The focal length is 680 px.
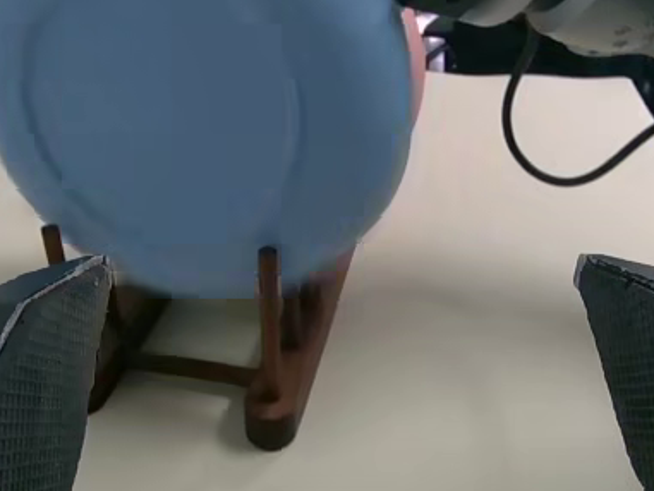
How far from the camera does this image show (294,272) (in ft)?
0.94

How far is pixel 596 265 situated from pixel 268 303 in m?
0.19

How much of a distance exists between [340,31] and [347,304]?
197 millimetres

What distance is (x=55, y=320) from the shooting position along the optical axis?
0.08 meters

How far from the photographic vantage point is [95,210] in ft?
0.90

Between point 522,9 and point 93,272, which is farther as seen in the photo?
point 522,9

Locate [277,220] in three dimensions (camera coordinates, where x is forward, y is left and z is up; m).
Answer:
(0.267, 0.020, 0.010)

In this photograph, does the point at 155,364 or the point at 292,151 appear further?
the point at 155,364

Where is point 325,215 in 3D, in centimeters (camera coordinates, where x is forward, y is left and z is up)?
(26.4, 0.1, 1.1)

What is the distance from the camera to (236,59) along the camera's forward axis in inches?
9.26

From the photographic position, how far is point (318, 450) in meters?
0.31

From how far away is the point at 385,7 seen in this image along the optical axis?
240 millimetres

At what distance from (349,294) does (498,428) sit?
0.12 metres

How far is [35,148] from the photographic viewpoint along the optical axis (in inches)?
10.38

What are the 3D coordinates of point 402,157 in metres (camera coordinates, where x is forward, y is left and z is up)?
(0.264, -0.029, 0.034)

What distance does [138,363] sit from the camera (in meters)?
0.34

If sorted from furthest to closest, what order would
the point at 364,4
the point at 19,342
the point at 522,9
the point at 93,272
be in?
the point at 522,9, the point at 364,4, the point at 93,272, the point at 19,342

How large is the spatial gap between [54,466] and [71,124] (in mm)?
206

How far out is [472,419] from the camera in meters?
0.32

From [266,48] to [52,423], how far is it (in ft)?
0.59

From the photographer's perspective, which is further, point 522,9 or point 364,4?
point 522,9

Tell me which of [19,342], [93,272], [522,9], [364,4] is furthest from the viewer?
[522,9]

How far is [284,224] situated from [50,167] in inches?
3.87
